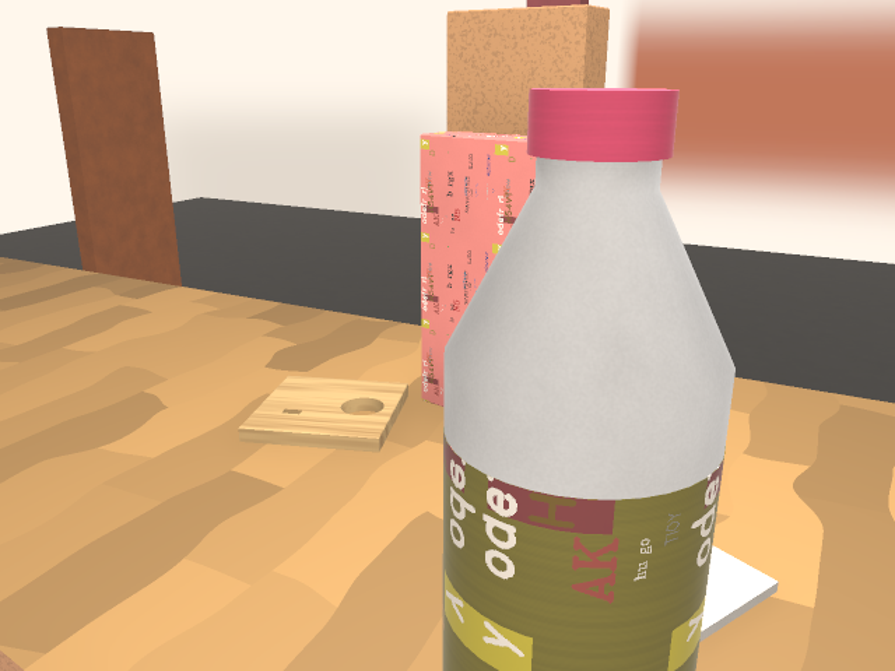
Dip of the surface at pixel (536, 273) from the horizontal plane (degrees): 63
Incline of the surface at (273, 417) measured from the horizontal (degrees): 0
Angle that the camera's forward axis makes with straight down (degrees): 71
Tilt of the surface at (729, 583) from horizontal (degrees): 0
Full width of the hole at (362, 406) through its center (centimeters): 2.5
